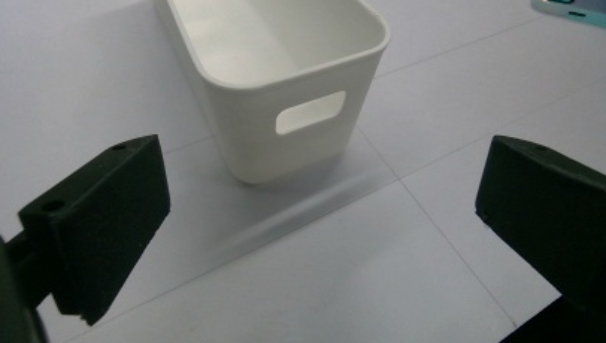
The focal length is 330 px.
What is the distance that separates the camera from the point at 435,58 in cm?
30.1

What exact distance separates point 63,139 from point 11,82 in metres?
0.082

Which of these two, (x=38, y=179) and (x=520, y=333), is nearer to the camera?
(x=520, y=333)

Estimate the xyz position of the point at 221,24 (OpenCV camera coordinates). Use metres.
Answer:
(-0.078, -0.141, 0.311)

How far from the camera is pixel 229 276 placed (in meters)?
0.184

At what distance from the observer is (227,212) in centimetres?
20.6

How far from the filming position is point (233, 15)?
0.319m

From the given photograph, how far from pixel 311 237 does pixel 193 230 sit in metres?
0.073

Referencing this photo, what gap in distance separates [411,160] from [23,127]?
11.16 inches

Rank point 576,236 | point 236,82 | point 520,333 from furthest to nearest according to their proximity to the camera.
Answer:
point 236,82
point 520,333
point 576,236

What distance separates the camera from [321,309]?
0.178 meters

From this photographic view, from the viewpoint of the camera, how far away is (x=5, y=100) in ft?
0.806

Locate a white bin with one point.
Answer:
[276, 78]

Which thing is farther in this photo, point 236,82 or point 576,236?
point 236,82

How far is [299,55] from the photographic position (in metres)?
0.272

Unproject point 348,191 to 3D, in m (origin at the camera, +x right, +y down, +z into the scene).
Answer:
(0.031, 0.014, 0.220)

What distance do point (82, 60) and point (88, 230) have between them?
28.0 cm

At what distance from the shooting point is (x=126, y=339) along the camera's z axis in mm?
164
